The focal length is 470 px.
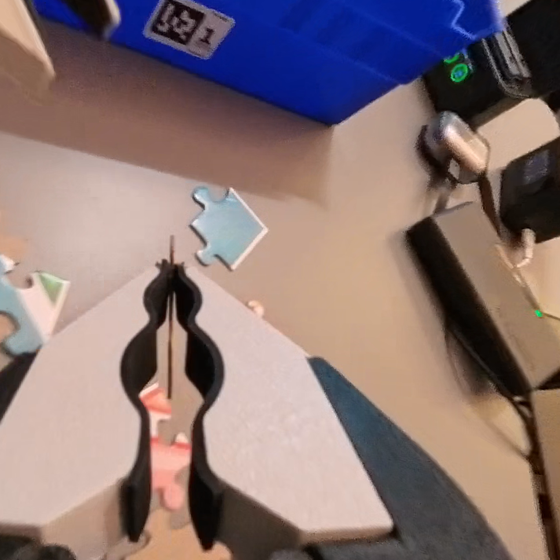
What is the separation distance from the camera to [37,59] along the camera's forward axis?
0.07m

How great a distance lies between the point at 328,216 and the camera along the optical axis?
31.1 centimetres

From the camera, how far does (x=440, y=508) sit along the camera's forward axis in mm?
71

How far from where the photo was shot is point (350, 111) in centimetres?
33.1

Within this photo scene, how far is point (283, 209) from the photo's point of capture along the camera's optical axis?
28.7cm

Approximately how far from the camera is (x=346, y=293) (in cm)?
29.7

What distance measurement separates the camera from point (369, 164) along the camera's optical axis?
0.36 meters

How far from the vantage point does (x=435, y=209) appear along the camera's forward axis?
1.216 feet

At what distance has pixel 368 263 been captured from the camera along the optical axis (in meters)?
0.32

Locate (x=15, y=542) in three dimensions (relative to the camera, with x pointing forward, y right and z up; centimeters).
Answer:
(5.4, -3.5, -3.5)
